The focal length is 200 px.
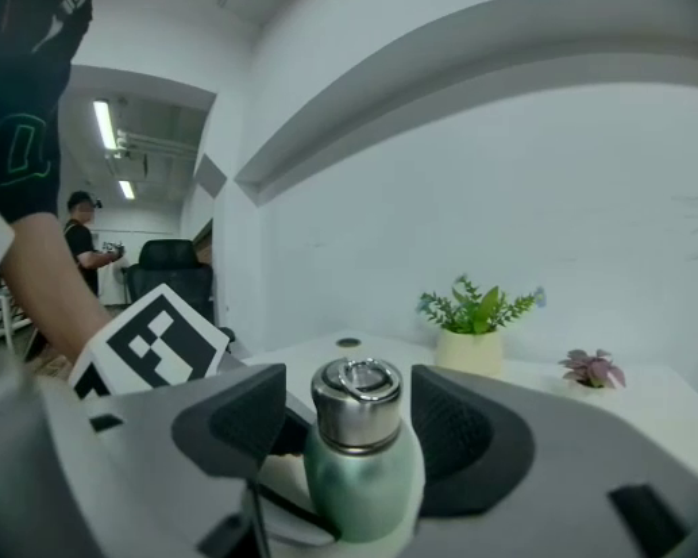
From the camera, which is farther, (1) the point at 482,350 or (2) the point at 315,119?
(2) the point at 315,119

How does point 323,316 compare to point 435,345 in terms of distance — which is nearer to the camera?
point 435,345

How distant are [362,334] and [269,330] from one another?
0.70m

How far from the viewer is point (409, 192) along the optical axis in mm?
488

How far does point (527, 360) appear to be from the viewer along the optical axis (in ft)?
1.07

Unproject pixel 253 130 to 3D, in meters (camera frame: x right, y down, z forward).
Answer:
(-0.481, -0.737, 0.812)

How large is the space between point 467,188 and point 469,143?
4.31 inches

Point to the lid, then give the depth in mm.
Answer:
[354,403], 88 mm

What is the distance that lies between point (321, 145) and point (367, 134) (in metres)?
0.23

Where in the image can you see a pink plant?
[593,368]

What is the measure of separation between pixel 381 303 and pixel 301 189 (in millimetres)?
583

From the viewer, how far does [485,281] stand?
1.271 ft

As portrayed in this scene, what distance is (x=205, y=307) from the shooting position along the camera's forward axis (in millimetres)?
1100

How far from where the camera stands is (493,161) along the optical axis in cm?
34.3

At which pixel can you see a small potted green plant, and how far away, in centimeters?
(475, 326), 30.7 centimeters

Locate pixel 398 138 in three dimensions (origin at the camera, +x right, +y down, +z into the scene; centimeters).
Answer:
(14.2, -39.1, 48.9)

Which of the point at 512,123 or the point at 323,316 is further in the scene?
the point at 323,316

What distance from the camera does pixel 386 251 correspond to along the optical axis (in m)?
0.55

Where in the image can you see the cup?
(366, 483)

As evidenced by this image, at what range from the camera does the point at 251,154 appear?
31.46 inches

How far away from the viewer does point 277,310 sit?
0.99 meters
